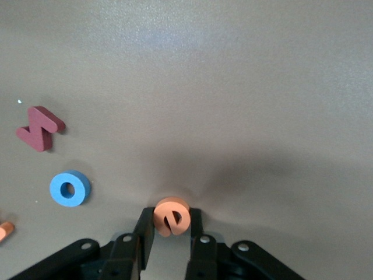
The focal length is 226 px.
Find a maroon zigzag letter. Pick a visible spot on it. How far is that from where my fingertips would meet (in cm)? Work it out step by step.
Where the fingertips would meet: pixel (173, 223), depth ~ 16.4 cm
Maroon zigzag letter: pixel (39, 129), depth ~ 14.6 cm
Ahead = object depth - fingertip depth = 14.6 - 16.4 = -1.8 cm
Right of the fingertips ~ -8.6 cm
Down from the fingertips ~ -6.7 cm
Total distance = sqrt(ahead**2 + right**2 + down**2) = sqrt((-1.8)**2 + (-8.6)**2 + (-6.7)**2) = 11.0 cm
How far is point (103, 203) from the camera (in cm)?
16.1
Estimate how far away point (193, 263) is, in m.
0.094
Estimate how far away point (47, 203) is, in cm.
16.4
